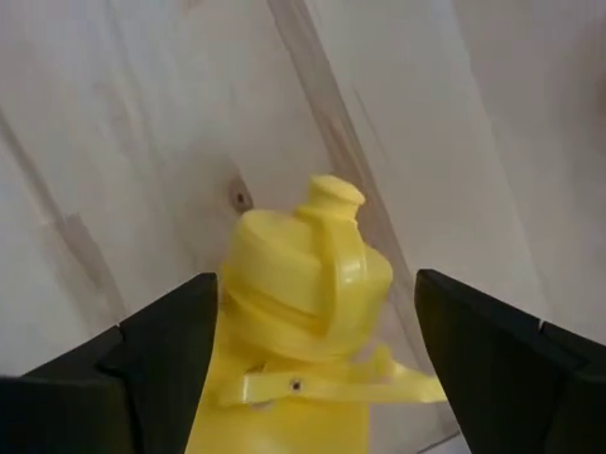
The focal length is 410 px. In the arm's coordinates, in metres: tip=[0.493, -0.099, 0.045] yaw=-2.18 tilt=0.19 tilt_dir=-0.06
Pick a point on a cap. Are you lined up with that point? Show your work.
Cap: pixel (314, 288)
Going straight down, the gripper lands at: (327, 295)
Gap right in the picture ≈ -0.003 m
Gap up in the picture ≈ 0.005 m
Picture right, in the arm's axes = (cos(yaw), sin(yaw)) = (cos(-2.18), sin(-2.18)) = (-0.572, -0.820)
Picture up, in the arm's axes = (-sin(yaw), cos(yaw)) = (0.820, -0.572)
Move = gap right × picture right + gap up × picture up = -0.003 × (-0.572, -0.820) + 0.005 × (0.820, -0.572) = (0.006, 0.000) m
Goal = tip + move = (0.493, -0.099) + (0.006, 0.000) = (0.499, -0.099) m
Length of the move = √(0.006² + 0.000²) = 0.006 m
Lined up (within 0.02 m)? 0.006 < 0.02, so yes
